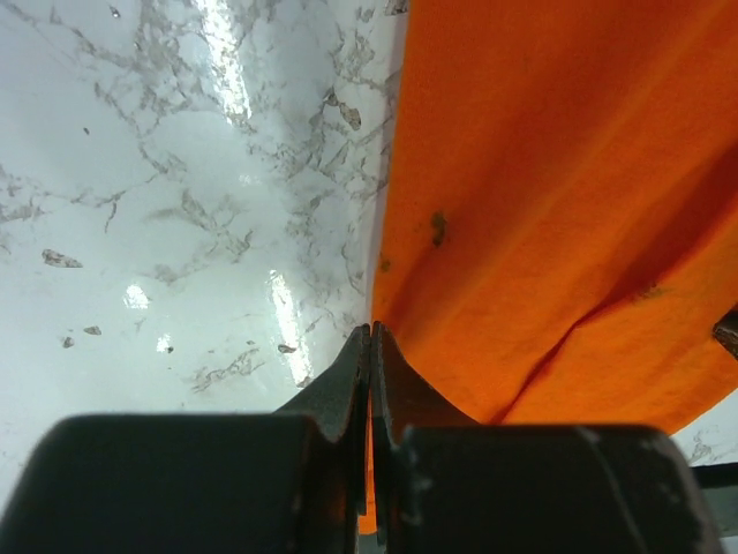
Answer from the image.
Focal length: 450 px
Operator: Estimate depth: pixel (7, 399). Use millimetres. Use a full sentence.
Robot: Pixel (7, 399) is at a depth of 187 mm.
Operator: In terms of distance to the camera, which is greater: pixel (593, 352) or pixel (581, 217)? Use a full sentence.
Robot: Of pixel (593, 352) and pixel (581, 217), the one with the larger depth is pixel (593, 352).
Operator: Camera distance of pixel (20, 127), in millimetres? Use a full sentence.
Robot: Measured from the camera, pixel (20, 127) is 114 mm away.
